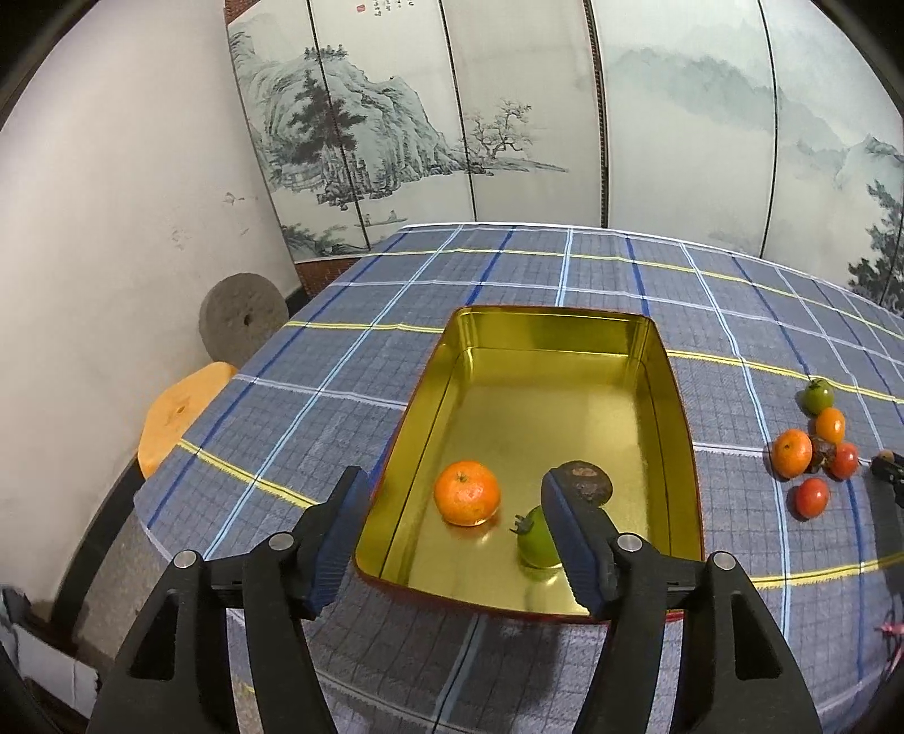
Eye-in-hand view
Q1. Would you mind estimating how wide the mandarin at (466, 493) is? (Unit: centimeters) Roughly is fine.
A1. 4 centimeters

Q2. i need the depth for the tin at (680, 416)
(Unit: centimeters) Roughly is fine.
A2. 18 centimeters

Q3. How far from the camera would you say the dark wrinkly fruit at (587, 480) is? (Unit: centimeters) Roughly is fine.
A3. 19 centimeters

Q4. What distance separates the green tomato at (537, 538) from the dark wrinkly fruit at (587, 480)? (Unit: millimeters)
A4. 48 millimeters

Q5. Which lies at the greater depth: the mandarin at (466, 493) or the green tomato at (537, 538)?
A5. the mandarin

